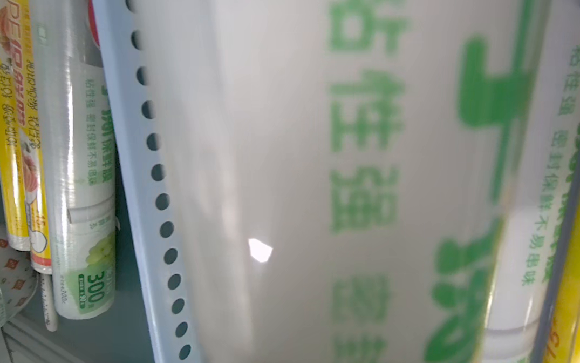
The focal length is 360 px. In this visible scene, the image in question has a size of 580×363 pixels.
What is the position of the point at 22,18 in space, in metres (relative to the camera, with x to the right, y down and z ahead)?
(-0.192, -0.110, 0.288)

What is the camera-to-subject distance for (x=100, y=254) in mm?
336

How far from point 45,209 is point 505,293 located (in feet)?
1.20

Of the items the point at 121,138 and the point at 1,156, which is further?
the point at 1,156

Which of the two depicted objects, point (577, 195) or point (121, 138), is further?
point (121, 138)

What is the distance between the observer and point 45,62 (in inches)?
10.70

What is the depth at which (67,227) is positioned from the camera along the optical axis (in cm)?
31.8

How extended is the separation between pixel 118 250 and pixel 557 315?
35.4 centimetres

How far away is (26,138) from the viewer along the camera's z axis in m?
0.33

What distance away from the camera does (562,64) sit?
104 mm

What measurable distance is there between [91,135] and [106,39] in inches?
5.93

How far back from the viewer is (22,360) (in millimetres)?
577

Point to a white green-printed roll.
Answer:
(335, 158)

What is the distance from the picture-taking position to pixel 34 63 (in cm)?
28.2

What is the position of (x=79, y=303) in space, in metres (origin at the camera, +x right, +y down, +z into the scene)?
(-0.187, 0.102, 0.344)

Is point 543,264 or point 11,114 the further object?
point 11,114

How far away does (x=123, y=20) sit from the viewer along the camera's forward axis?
0.17 metres

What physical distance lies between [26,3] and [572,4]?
0.33m
